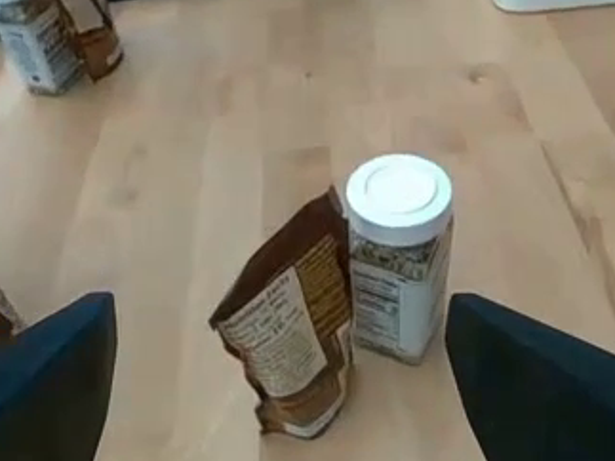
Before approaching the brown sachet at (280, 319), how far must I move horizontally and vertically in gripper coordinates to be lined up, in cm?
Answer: 1.1 centimeters right / 6.8 centimeters down
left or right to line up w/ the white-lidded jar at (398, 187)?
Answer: Right
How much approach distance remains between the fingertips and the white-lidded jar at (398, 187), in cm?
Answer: Roughly 15.6 centimeters
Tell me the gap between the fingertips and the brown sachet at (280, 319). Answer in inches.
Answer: Roughly 5.7 inches
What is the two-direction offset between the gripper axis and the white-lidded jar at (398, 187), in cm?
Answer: 6.2 centimeters right / 2.1 centimeters down
